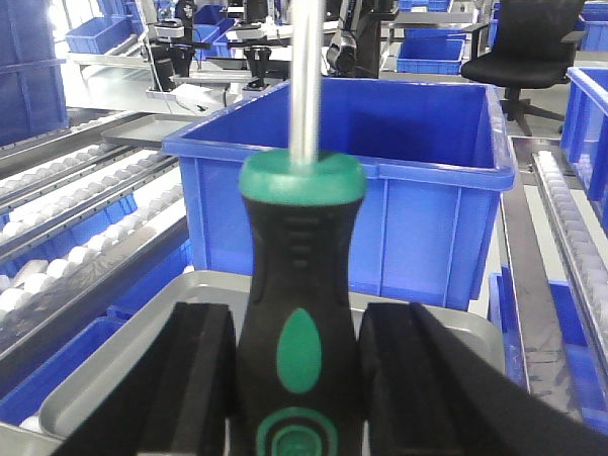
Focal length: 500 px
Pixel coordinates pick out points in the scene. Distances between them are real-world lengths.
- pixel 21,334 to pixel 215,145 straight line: 10 inches
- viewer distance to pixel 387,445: 3 inches
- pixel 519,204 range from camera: 29 inches
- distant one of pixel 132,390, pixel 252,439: pixel 252,439
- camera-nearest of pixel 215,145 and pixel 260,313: pixel 260,313
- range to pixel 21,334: 18 inches
